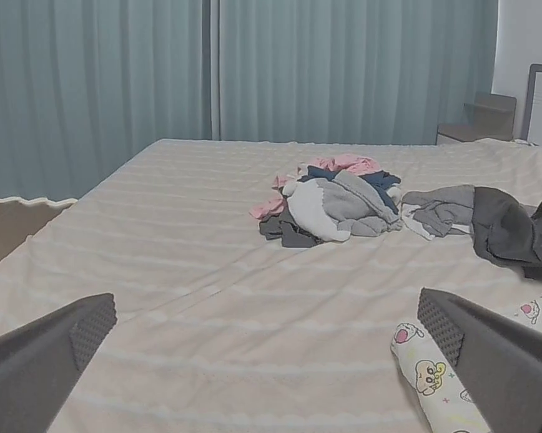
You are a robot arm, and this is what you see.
- camera to the surface at (220, 228) distance pls
Measure in inches.
- around 29.3 inches
- camera to the surface at (520, 278) distance pls
Measure in inches.
- around 21.4 inches
- camera to the surface at (438, 271) distance pls
Measure in inches.
- around 23.3 inches
- camera to the surface at (393, 415) distance pls
Measure in inches.
- around 13.5 inches
- camera to the surface at (325, 198) distance pls
Measure in inches.
- around 28.0 inches
- camera to the surface at (484, 231) distance pls
Measure in inches.
- around 25.5 inches
- I want to know how far the surface at (17, 130) is from the camera. Measure in inches.
- around 58.7 inches
